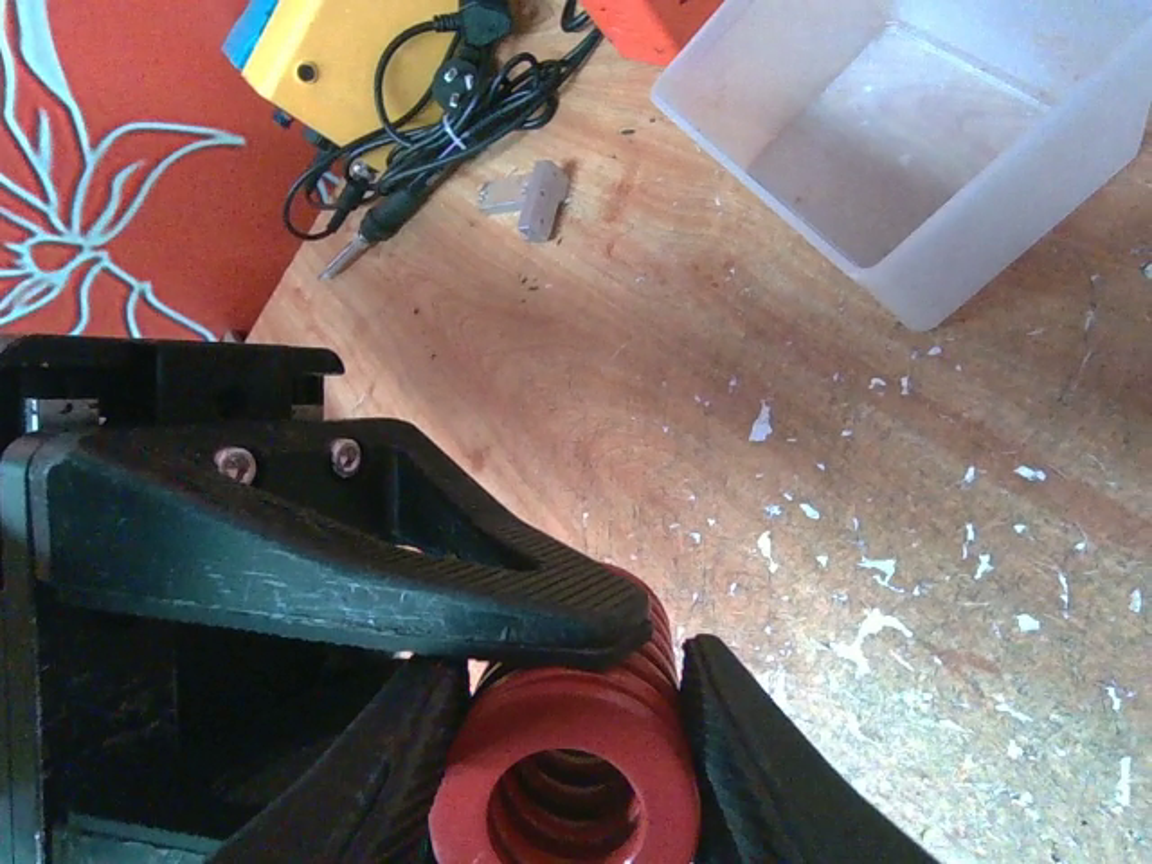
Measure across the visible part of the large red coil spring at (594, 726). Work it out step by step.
Real size ≈ 2.4 cm
Endpoints: (463, 726), (679, 726)
Size in pixels = 679 - 463 = 216 px
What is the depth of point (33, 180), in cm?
54.5
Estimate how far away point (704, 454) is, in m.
0.316
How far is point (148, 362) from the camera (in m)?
0.121
